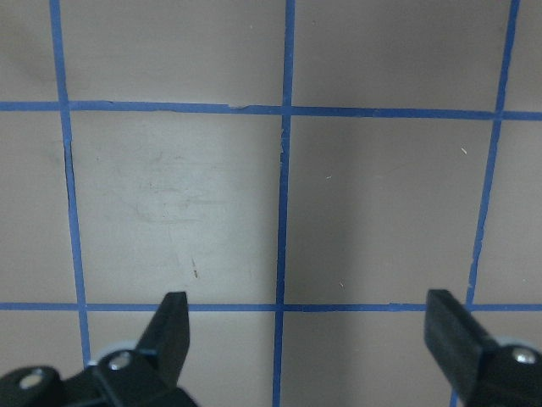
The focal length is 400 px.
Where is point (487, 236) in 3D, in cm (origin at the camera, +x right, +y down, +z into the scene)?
(25.4, 4.1, 48.0)

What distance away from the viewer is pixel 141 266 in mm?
470

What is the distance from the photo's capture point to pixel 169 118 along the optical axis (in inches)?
16.98

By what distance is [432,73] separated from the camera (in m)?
0.432

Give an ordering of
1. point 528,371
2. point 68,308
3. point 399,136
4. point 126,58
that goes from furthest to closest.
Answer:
1. point 68,308
2. point 399,136
3. point 126,58
4. point 528,371

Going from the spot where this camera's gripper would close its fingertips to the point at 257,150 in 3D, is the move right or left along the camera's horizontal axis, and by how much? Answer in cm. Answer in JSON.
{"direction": "left", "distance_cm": 3.4}

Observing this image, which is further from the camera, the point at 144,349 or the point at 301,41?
the point at 301,41

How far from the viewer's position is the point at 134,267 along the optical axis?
470 millimetres

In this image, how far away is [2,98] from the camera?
41.9cm

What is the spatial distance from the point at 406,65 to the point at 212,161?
0.772ft

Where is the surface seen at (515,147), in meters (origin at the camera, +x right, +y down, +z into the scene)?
(0.273, -0.062, 0.455)

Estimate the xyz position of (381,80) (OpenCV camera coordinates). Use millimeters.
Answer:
(113, -132, 431)

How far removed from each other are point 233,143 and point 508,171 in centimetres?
32.1

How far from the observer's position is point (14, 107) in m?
0.422

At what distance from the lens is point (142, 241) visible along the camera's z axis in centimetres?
46.3

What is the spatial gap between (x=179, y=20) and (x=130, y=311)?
33.9cm

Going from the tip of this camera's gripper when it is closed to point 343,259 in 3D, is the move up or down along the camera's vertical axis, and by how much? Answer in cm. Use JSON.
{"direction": "down", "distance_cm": 3.0}

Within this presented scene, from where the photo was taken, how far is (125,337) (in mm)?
491

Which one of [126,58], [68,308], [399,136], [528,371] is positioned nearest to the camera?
[528,371]

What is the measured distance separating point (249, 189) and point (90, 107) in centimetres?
19.3

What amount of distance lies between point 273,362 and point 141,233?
233 millimetres

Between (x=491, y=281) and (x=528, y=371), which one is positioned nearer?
(x=528, y=371)

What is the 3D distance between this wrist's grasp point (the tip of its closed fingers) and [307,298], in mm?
340

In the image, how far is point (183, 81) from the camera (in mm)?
423

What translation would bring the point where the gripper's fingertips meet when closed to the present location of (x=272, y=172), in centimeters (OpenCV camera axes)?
(-1.8, -7.2, 29.1)

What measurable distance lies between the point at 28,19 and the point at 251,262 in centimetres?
34.9

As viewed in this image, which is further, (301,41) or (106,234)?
(106,234)
